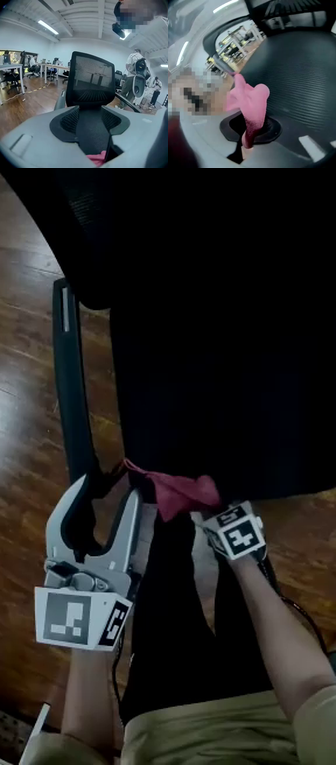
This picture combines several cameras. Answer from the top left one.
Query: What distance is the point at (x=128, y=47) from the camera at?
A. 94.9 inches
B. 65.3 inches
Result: B
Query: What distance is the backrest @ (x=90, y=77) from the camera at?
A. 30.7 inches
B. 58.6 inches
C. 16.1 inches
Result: C
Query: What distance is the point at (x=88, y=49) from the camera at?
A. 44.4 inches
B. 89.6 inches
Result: B
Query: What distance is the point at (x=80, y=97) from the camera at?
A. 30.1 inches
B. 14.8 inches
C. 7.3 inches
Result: B
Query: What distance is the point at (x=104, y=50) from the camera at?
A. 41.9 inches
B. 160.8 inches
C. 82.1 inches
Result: C
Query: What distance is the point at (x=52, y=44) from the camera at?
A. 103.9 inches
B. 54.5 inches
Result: A
